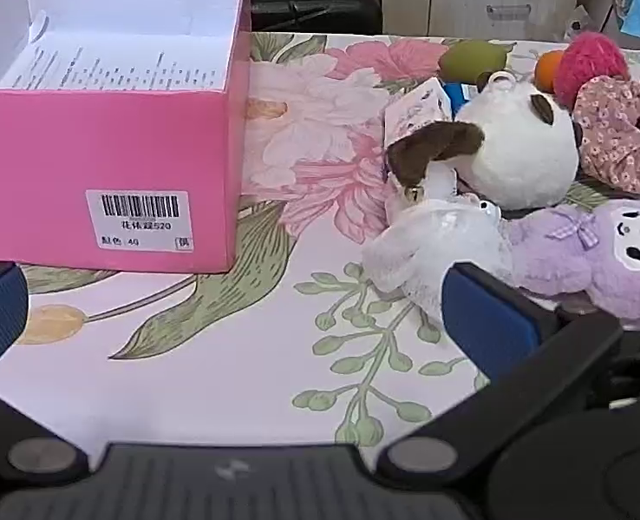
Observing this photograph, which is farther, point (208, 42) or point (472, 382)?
point (208, 42)

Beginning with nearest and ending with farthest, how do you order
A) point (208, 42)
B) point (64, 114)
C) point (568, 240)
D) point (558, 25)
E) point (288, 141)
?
point (64, 114)
point (568, 240)
point (288, 141)
point (208, 42)
point (558, 25)

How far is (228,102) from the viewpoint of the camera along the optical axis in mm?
264

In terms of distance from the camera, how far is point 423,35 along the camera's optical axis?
1232 millimetres

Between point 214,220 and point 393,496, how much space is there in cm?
25.4

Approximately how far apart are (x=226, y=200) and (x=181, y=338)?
0.07 meters

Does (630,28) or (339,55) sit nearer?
(339,55)

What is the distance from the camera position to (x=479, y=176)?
34.3cm

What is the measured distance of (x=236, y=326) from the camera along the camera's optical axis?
1.014 feet

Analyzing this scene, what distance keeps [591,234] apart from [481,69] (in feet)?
0.65

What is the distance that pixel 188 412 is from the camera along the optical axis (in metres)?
0.27

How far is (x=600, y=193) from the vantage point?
392mm

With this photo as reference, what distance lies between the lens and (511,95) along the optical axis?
1.098ft

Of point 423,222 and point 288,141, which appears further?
point 288,141

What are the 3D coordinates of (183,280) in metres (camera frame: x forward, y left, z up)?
(0.328, 0.069, -0.011)

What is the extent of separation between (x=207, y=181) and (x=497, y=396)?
0.23 m

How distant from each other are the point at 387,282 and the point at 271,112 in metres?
0.19

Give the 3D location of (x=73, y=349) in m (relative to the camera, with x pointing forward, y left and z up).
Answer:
(0.288, 0.113, -0.045)

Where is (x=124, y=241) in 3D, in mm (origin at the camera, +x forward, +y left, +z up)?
(312, 96, 7)

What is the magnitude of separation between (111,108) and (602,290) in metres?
0.25

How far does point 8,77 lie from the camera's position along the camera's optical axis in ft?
1.49

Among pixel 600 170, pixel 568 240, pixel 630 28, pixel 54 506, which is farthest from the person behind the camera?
pixel 630 28

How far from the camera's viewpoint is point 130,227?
30.5 centimetres
